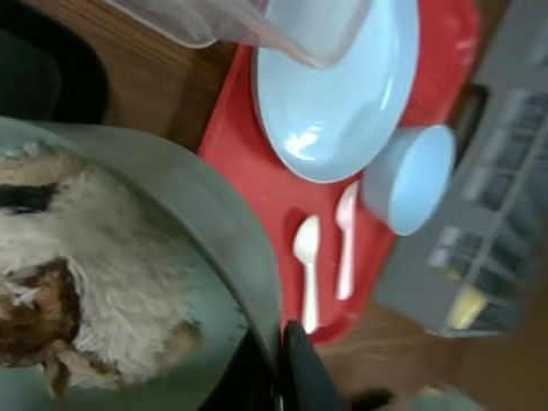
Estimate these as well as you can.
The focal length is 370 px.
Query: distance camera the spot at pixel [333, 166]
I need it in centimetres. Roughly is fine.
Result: 33
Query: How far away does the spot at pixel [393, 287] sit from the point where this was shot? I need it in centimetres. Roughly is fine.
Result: 49
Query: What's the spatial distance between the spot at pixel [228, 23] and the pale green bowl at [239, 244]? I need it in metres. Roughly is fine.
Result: 0.19
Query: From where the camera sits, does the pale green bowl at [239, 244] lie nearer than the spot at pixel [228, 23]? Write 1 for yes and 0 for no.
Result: 1
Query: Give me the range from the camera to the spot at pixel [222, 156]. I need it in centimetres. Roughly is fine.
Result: 27
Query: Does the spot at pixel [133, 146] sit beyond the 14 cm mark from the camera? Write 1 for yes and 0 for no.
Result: 0
